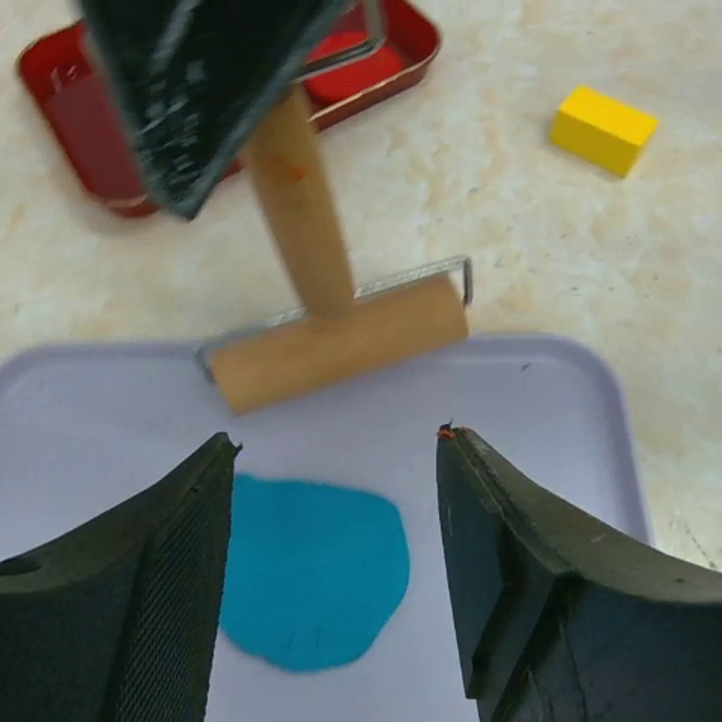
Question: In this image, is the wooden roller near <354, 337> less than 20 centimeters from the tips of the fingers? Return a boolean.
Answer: True

